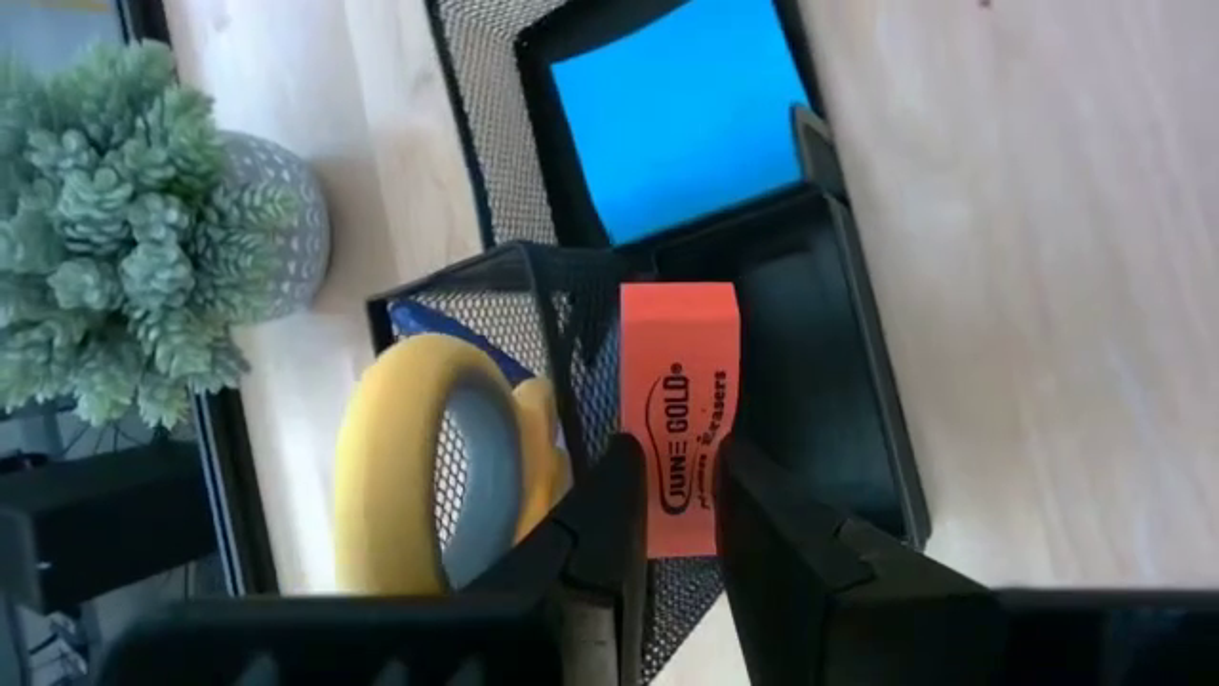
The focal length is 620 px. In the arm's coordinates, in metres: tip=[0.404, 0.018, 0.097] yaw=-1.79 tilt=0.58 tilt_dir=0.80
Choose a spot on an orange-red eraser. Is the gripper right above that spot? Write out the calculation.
Orange-red eraser: at (679, 412)
Where the gripper would land: (671, 456)
Offset right in the picture ≈ 0.003 m
Offset up in the picture ≈ 0.009 m
Picture right, in the arm's axes = (cos(yaw), sin(yaw)) = (cos(-1.79), sin(-1.79)) = (-0.217, -0.976)
Picture up, in the arm's axes = (-sin(yaw), cos(yaw)) = (0.976, -0.217)
Move = offset right × picture right + offset up × picture up = 0.003 × (-0.217, -0.976) + 0.009 × (0.976, -0.217) = (0.008, -0.005) m
Target = tip + move = (0.404, 0.018) + (0.008, -0.005) = (0.412, 0.013) m
Length of the move = √(0.008² + (-0.005)²) = 0.009 m
Lined up (within 0.02 m)? 0.009 < 0.02, so yes
